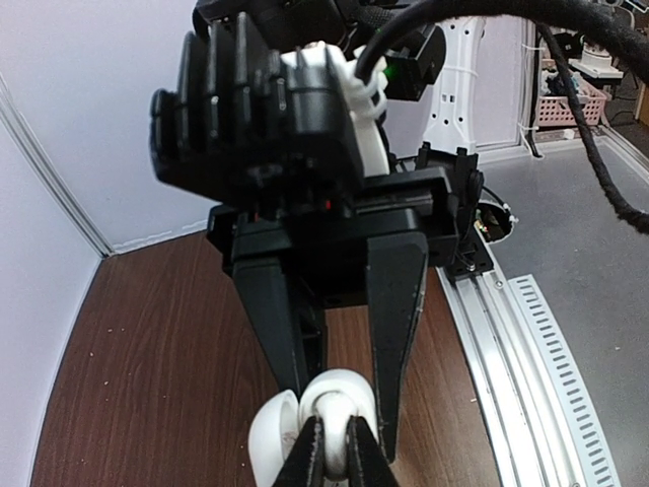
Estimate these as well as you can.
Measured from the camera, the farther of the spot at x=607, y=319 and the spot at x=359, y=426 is the spot at x=607, y=319.
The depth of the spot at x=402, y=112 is 581 millimetres.
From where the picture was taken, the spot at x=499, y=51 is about 495 millimetres away.
